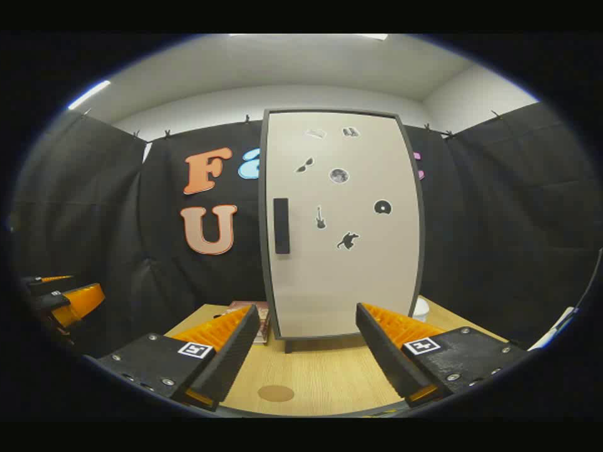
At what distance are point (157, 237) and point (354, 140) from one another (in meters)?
1.104

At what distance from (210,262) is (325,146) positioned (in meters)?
0.910

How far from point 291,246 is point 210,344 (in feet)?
1.160

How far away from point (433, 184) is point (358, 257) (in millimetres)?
892

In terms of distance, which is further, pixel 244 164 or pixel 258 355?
pixel 244 164

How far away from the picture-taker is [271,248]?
1.410ft

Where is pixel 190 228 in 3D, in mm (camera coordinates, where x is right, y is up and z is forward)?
(-621, -1, 932)

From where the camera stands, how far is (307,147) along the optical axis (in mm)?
418

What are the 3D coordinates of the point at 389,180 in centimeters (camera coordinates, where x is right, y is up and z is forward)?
(20.9, 12.9, 41.0)

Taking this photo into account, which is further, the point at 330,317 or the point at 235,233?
the point at 235,233

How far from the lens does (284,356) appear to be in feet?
1.561

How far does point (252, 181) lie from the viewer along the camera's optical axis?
947 millimetres

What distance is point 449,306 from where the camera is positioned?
851 mm

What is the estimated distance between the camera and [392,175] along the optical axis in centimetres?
40.9

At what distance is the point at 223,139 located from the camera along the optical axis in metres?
0.932

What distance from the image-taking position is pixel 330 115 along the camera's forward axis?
1.346 ft

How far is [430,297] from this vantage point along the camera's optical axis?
0.894m

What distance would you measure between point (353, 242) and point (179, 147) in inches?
45.14

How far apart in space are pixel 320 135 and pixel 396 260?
1.293ft

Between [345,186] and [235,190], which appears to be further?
[235,190]

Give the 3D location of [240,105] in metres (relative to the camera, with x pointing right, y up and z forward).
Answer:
(-0.408, 0.951, 0.959)
